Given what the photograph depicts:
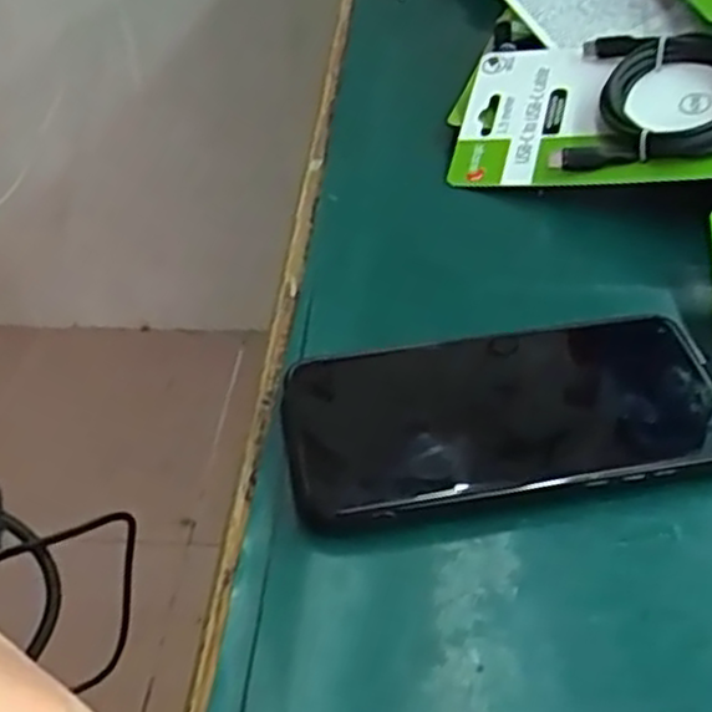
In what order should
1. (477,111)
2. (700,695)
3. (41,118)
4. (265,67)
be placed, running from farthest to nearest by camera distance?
(41,118), (265,67), (477,111), (700,695)

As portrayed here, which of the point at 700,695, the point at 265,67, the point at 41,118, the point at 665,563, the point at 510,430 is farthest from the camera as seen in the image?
the point at 41,118

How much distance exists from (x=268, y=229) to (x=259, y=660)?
1.185m

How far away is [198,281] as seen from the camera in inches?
59.63

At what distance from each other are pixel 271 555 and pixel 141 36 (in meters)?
1.163

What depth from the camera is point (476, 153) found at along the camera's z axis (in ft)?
1.578

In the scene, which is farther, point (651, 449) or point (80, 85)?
point (80, 85)

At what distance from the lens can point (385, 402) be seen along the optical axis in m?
0.346

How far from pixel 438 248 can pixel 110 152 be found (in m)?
1.042

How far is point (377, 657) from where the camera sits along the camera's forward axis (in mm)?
274

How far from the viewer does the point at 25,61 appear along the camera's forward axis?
1376mm

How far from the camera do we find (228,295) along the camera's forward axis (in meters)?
1.507

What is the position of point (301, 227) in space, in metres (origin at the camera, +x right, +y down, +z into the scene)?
(-0.027, -0.063, 0.457)

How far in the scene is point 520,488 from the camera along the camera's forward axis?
0.315m

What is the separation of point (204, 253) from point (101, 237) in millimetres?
178

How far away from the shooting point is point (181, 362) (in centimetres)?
156.9

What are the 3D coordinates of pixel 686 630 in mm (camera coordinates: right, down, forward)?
(100, 83, 279)

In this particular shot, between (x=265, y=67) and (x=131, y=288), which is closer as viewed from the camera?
(x=265, y=67)

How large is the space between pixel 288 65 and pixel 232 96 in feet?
0.392

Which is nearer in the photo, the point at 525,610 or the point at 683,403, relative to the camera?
the point at 525,610

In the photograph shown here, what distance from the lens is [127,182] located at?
145.5cm

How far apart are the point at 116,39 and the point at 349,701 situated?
1234mm

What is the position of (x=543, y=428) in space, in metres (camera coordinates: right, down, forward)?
(0.068, 0.026, 0.333)
